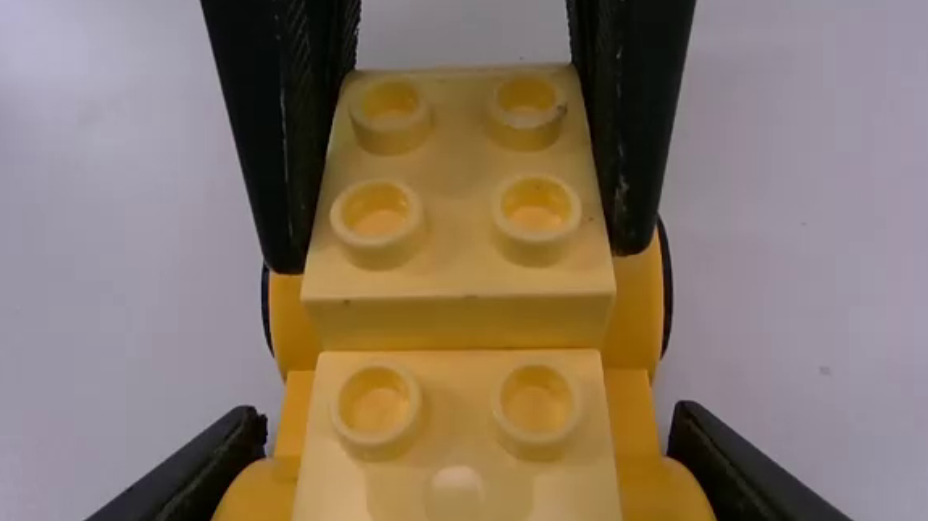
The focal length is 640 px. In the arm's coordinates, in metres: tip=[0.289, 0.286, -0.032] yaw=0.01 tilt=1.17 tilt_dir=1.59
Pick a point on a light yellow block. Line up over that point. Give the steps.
Light yellow block: pixel (452, 462)
Going straight down, the gripper lands at: (468, 442)
Error right in the picture ≈ -0.001 m
Error up in the picture ≈ -0.014 m
Picture right, in the arm's axes = (cos(yaw), sin(yaw)) = (cos(0.01), sin(0.01)) = (1.000, 0.010)
Picture up, in the arm's axes = (-sin(yaw), cos(yaw)) = (-0.010, 1.000)
Move = error right · picture right + error up · picture up = -0.001 · (1.000, 0.010) + (-0.014) · (-0.010, 1.000) = (-0.001, -0.014) m
Goal = tip + move = (0.289, 0.286) + (-0.001, -0.014) = (0.288, 0.272) m
Length of the move = √((-0.001)² + (-0.014)²) = 0.014 m
Already lined up (within 0.02 m)? 0.014 < 0.02, so yes
